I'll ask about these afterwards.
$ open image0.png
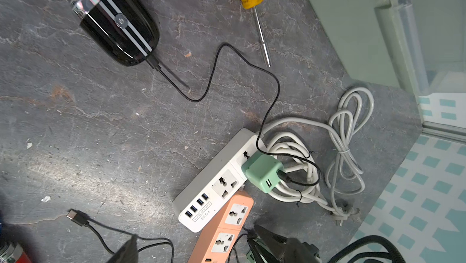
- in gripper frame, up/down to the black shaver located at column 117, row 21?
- Up 97 millimeters.
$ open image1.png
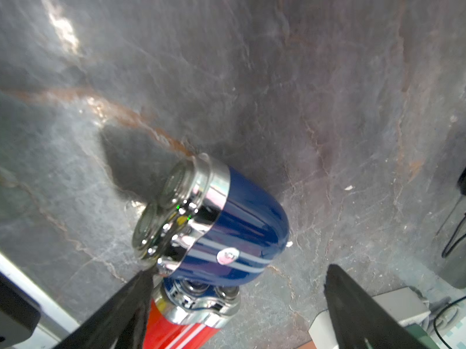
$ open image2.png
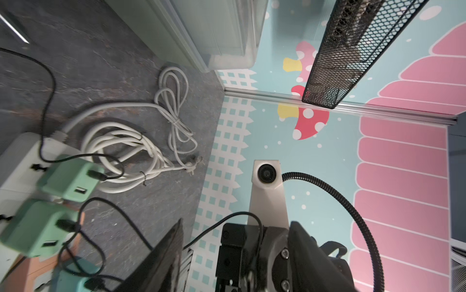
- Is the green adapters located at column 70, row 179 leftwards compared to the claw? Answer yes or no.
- Yes.
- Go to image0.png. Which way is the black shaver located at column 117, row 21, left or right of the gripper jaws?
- Left.
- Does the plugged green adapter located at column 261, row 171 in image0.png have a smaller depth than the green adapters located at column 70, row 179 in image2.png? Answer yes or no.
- No.
